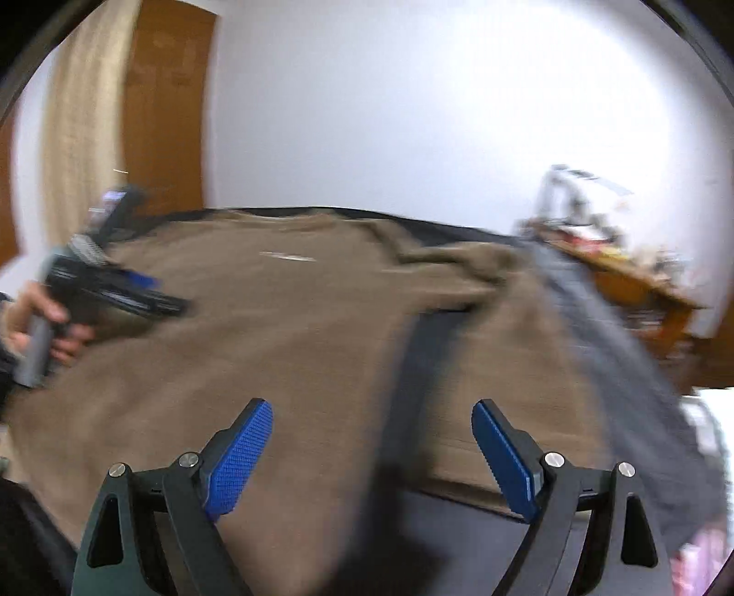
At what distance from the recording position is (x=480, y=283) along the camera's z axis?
283 millimetres

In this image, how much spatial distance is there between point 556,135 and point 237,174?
197.6 centimetres

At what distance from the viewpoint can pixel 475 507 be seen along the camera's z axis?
12.8 centimetres

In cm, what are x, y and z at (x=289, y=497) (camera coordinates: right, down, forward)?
(-4.3, 9.1, 12.2)

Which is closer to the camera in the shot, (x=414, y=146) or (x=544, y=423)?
(x=544, y=423)

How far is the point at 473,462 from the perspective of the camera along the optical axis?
0.141 m

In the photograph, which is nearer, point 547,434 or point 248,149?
point 547,434

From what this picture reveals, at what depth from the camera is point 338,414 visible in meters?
0.169

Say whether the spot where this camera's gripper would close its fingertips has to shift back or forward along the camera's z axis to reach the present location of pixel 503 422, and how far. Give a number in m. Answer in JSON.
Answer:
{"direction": "back", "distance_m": 0.042}

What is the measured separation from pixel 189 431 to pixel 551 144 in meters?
1.887

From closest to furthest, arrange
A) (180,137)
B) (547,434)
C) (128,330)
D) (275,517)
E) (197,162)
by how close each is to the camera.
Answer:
(275,517), (547,434), (128,330), (180,137), (197,162)

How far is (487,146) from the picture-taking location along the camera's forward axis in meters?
1.255

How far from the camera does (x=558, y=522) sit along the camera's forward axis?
42 mm

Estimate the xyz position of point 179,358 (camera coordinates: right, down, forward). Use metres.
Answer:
(-0.154, 0.029, 0.187)

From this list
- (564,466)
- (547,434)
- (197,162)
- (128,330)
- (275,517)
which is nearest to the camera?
(564,466)

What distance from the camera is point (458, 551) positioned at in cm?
10.7

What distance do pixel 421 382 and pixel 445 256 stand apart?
0.159m

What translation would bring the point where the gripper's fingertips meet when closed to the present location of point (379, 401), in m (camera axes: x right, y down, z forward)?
(0.004, 0.016, 0.055)

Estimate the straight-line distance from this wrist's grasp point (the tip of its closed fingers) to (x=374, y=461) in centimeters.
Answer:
4.9

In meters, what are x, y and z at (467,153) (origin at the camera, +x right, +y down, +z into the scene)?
(0.528, -0.933, 1.301)

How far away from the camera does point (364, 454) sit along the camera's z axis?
153 mm

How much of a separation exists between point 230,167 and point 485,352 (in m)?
1.903

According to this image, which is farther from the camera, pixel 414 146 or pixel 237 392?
pixel 414 146

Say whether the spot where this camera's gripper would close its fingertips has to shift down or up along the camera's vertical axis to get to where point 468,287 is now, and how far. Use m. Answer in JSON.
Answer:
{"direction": "up", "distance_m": 0.073}

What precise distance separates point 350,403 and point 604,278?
1522 millimetres

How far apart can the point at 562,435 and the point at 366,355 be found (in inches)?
6.27

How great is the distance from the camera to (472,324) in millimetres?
252
